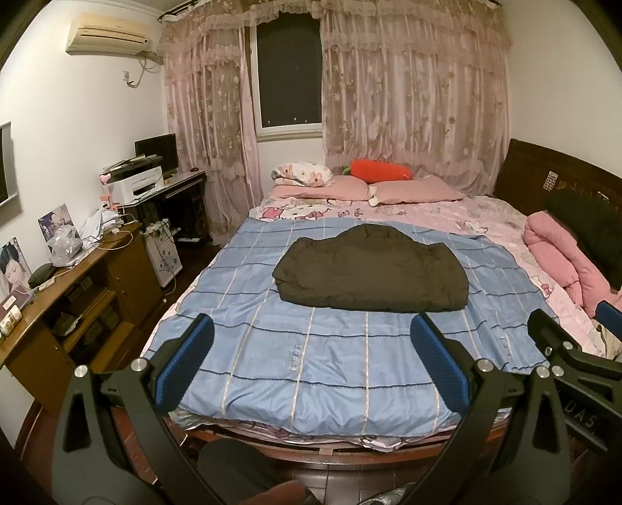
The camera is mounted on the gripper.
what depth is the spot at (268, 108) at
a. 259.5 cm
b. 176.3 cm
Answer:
b
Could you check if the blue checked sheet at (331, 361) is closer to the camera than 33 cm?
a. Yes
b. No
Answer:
b
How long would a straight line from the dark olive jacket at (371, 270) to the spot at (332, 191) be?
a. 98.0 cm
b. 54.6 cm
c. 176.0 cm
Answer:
a
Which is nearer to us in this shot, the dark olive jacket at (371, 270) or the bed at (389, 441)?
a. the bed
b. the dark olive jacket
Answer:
a
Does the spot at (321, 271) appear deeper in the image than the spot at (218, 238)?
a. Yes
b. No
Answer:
b
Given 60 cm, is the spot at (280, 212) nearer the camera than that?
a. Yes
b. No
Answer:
b
